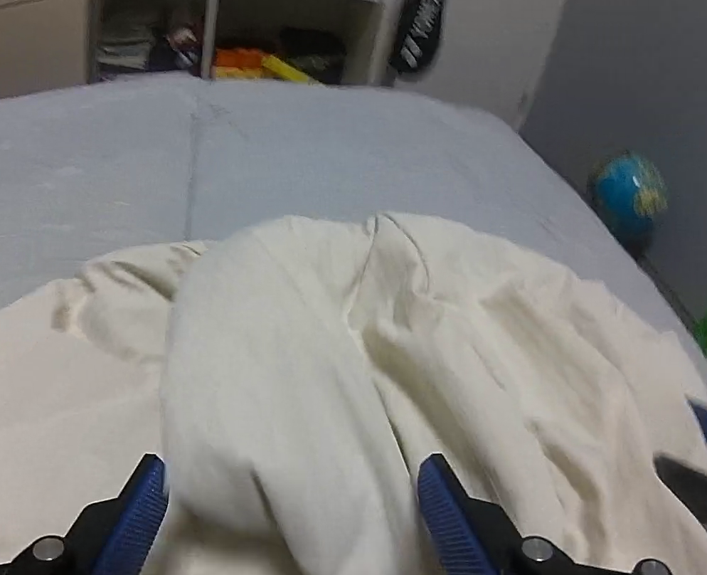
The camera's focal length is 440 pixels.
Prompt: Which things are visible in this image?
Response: Cream cloth, grey-blue padded surface, gripper fingers, globe, shelves, black item with white lettering.

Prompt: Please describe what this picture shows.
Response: A robotic gripper with blue pads is positioned over a rumpled cream cloth on a pale grey-blue surface, with shelves and a globe in the background.

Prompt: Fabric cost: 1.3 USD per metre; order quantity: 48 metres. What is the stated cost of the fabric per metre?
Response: 1.3 USD.

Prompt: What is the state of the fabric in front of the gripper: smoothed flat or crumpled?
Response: Crumpled.

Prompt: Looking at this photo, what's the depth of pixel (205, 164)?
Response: Pixel (205, 164) sits about 488 millimetres away.

